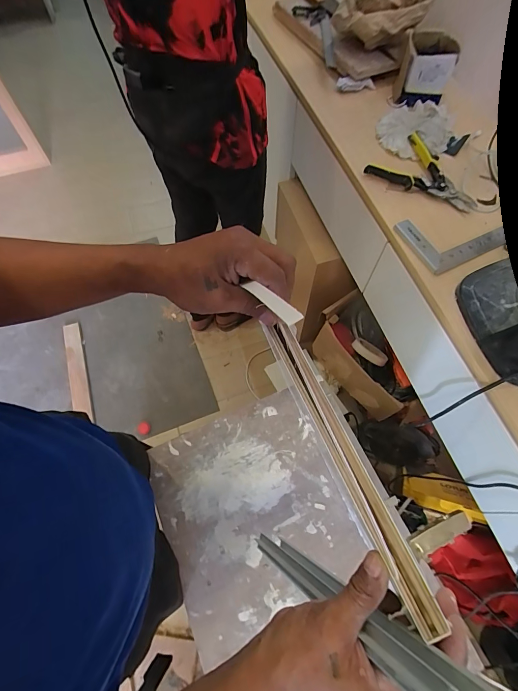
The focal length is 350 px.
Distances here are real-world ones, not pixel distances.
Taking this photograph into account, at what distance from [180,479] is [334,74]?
106.6 centimetres

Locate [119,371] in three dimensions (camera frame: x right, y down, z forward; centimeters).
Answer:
(-57.2, 10.8, 142.1)

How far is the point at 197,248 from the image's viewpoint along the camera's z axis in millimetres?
301

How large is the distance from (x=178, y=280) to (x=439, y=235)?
0.646m

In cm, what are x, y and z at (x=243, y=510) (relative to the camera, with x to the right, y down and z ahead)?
(-3.0, 33.4, 70.2)

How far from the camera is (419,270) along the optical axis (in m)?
0.661

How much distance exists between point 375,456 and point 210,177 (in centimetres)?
106.9

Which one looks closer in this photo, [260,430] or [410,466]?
[260,430]

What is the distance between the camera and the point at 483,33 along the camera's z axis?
0.926 meters

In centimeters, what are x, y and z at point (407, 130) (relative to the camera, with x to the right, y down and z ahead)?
(34.8, -50.3, 80.7)

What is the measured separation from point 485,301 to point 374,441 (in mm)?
766

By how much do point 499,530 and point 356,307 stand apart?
2.284ft

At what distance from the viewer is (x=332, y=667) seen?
0.237 m

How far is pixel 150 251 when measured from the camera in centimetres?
31.4

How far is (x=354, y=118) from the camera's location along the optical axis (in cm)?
84.9

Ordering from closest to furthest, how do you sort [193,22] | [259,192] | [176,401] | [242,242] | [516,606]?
[242,242]
[193,22]
[259,192]
[516,606]
[176,401]

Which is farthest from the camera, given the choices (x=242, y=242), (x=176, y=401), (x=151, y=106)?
(x=176, y=401)

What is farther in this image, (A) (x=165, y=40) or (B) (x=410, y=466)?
(B) (x=410, y=466)

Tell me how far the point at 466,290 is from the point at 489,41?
0.809 meters

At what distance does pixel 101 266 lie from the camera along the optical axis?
310 mm

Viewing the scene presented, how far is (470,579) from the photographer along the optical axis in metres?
1.054

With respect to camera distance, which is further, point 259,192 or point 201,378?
point 201,378

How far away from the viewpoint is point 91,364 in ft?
4.669
